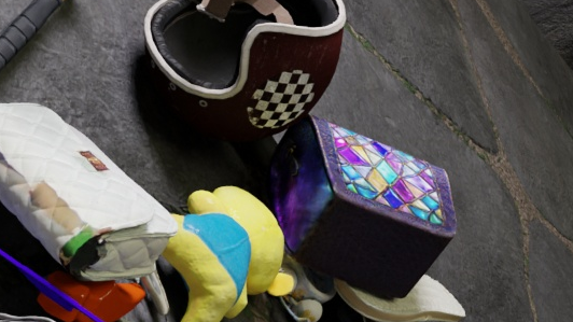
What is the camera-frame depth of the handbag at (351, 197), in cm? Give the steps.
Opposite edges: (270, 163), (454, 237)
Physical span across the line of sight ≈ 24.5 cm
Apparent span = sqrt((454 - 270)^2 + (237 - 163)^2) = 198 px
Focal length ≈ 990 px
Distance from the camera = focal length * physical span / apparent span = 990 * 24.5 / 198 = 122.5 cm
